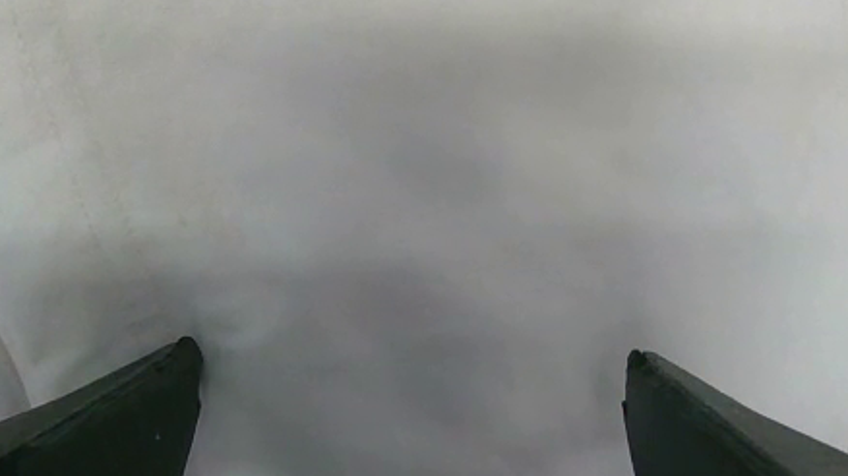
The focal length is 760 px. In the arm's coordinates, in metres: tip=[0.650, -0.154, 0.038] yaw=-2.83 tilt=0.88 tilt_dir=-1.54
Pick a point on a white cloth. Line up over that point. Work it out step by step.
White cloth: at (430, 109)
Going straight down, the gripper lands at: (389, 352)
Error right in the picture: about 0.008 m
Error up in the picture: about 0.052 m
Picture right, in the arm's axes = (cos(yaw), sin(yaw)) = (cos(-2.83), sin(-2.83)) = (-0.952, -0.307)
Picture up, in the arm's axes = (-sin(yaw), cos(yaw)) = (0.307, -0.952)
Move = error right * picture right + error up * picture up = 0.008 * (-0.952, -0.307) + 0.052 * (0.307, -0.952) = (0.008, -0.052) m
New position = tip + move = (0.650, -0.154) + (0.008, -0.052) = (0.658, -0.206) m
Distance to move = sqrt(0.008^2 + (-0.052)^2) = 0.053 m
Lined up before the move (within 0.02 m)? 0.053 >= 0.02, so no
